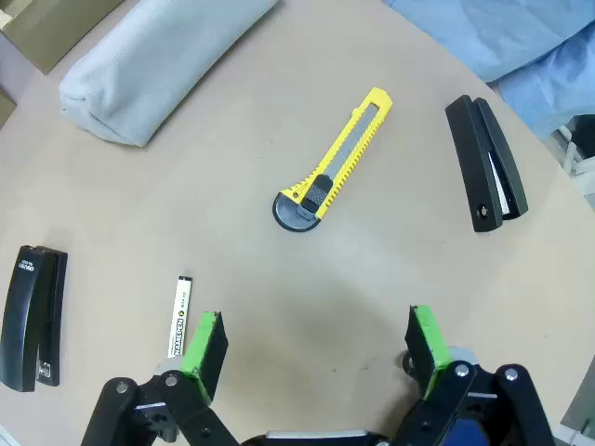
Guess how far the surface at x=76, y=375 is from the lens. 0.217 m or so.
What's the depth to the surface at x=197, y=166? Its depth is about 0.250 m.
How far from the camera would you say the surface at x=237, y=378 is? Around 0.234 m.
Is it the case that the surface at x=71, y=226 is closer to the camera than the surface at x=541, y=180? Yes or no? Yes.
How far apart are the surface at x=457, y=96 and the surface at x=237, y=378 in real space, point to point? It comes to 0.322 m.
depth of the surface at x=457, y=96 That's 0.286 m.
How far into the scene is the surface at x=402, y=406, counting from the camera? Looks like 0.246 m.
